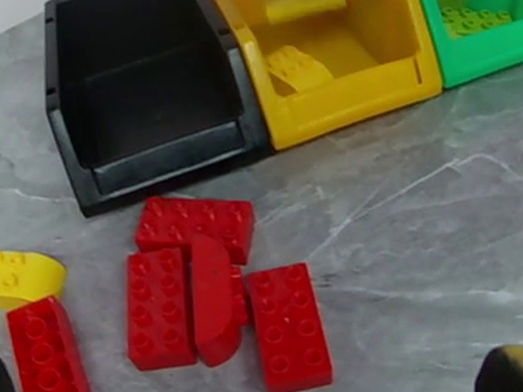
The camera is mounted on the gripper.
To tow the black bin near (151, 106) closer to the centre of the photo, which side of it should the rope be tied to, left or right?
(A) right
(B) left
(A)
With the gripper at the image centre, which of its sides is more likely to bump the black bin near (151, 106), right or left?
(A) right
(B) left
(B)
